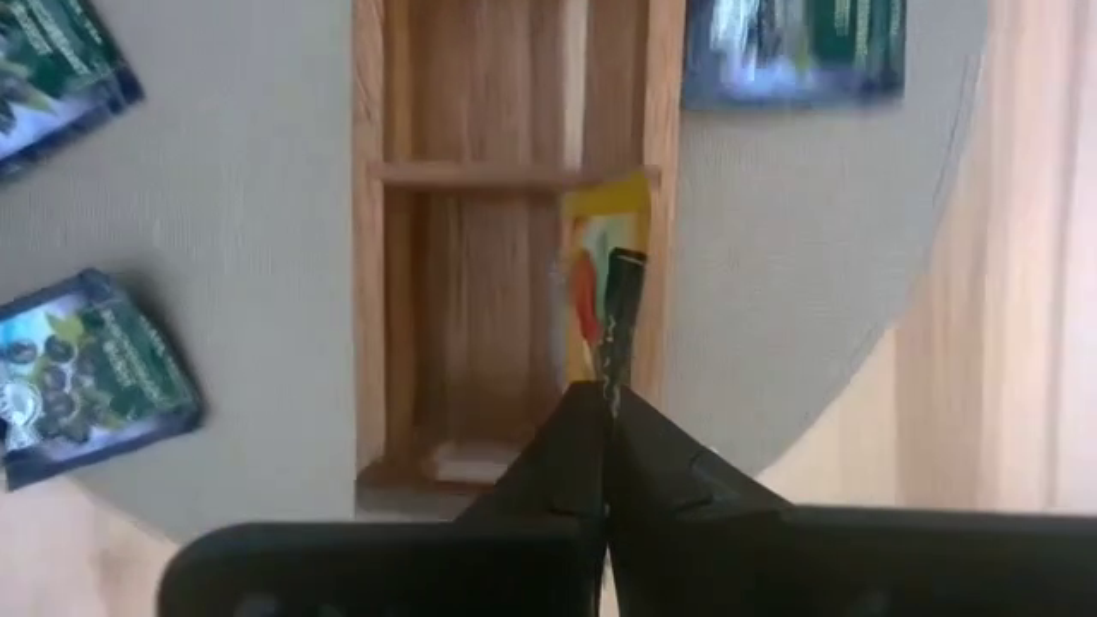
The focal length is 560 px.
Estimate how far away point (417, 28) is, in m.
0.155
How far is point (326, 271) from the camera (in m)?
0.189
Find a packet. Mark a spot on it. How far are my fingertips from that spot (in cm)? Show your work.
Where the fingertips would meet: pixel (597, 407), depth ≈ 10.9 cm
Packet: pixel (96, 391), depth ≈ 19.2 cm
Ahead = object depth − fingertip depth = 19.2 − 10.9 = 8.3 cm
Right of the fingertips ≈ -16.6 cm
Down from the fingertips ≈ 0.9 cm
Straight-line distance = √(ahead² + right² + down²) = √(8.3² + (-16.6)² + 0.9²) = 18.6 cm
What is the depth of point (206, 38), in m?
0.181
